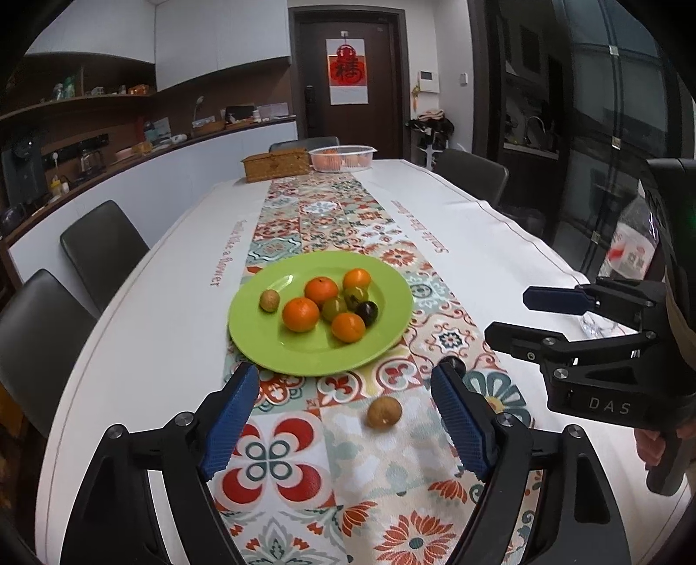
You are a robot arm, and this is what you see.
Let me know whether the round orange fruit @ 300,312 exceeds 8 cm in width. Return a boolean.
false
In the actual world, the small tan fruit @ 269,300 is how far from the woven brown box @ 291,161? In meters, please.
0.801 m
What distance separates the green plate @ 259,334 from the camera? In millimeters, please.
286 mm
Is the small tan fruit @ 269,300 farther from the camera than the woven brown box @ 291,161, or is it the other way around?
the woven brown box
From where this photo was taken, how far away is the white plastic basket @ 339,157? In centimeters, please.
88.2 cm
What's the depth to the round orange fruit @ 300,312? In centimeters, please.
27.7 cm
